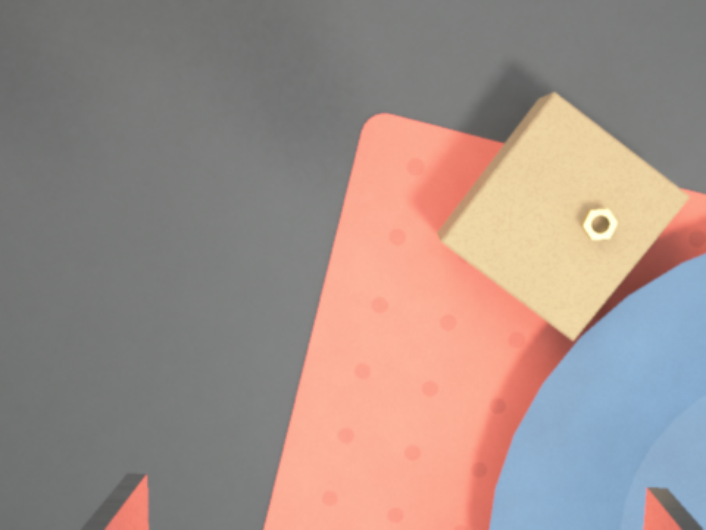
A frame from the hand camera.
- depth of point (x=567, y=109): 24.2 centimetres
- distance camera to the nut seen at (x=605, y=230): 24.4 centimetres
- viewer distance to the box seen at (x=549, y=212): 24.7 centimetres
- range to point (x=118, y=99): 28.1 centimetres
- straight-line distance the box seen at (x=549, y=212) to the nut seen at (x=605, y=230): 1.9 centimetres
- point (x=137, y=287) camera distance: 29.1 centimetres
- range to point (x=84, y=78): 28.1 centimetres
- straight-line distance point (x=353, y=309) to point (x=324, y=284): 1.5 centimetres
